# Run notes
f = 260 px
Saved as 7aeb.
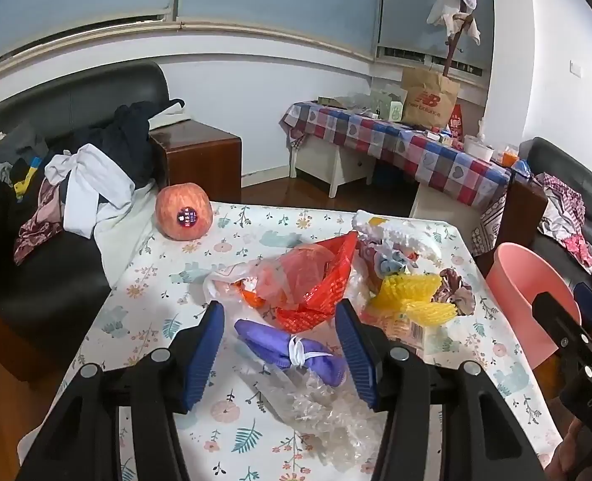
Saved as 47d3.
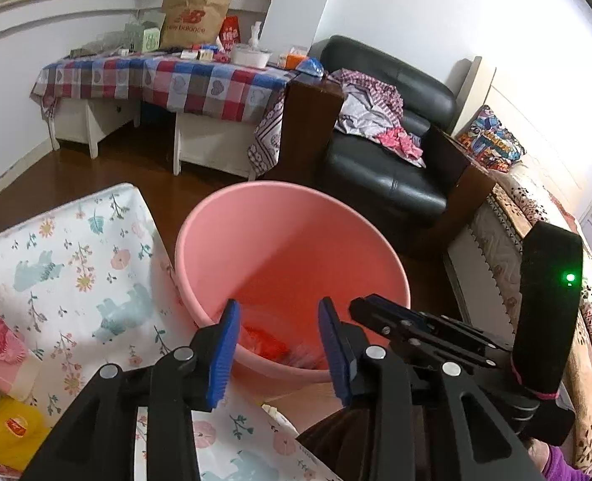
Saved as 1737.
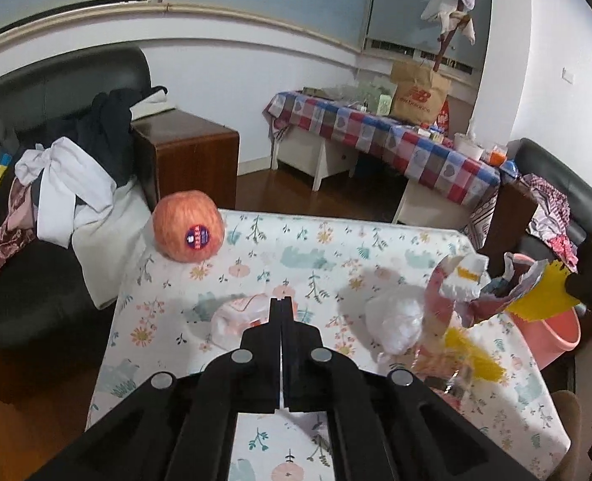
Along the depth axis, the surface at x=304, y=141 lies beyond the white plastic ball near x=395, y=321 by 124.8 cm.
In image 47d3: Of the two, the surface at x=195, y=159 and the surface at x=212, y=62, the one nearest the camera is the surface at x=212, y=62.
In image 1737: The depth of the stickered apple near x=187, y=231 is 23.8 cm.
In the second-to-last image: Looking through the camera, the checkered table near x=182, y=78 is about 72.3 cm away.
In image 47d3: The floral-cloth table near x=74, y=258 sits 18.2 cm from the camera.
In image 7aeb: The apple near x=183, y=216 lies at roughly 29.6 cm from the camera.
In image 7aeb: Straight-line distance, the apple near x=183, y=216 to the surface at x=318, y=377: 23.8 cm.
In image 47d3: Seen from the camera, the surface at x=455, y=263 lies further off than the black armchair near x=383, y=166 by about 16.3 cm.
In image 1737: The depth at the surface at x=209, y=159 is 46.2 cm.
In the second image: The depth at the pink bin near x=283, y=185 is 29.8 cm.
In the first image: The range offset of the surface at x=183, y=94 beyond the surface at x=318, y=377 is 85.0 cm.
